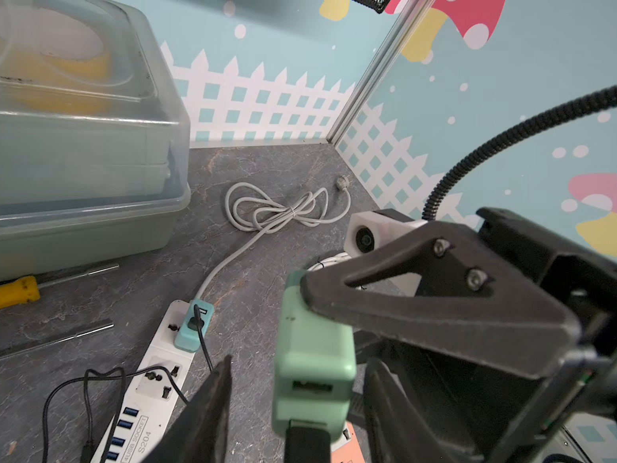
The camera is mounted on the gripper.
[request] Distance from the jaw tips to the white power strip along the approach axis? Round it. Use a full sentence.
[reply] The axial distance from the jaws to the white power strip is 10 cm.
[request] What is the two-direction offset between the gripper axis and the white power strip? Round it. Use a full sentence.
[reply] For a straight-on approach to the white power strip, shift the end effector 14 cm to the left and 17 cm down.
